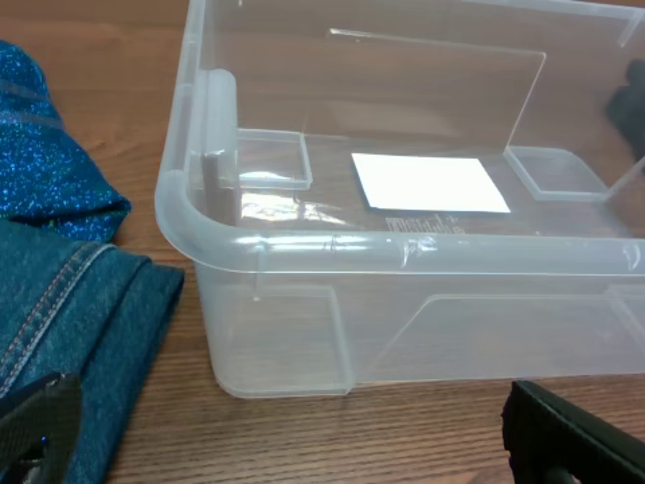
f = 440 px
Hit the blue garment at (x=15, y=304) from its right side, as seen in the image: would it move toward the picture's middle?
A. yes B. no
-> B
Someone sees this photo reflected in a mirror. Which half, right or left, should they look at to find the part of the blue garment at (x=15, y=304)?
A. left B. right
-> B
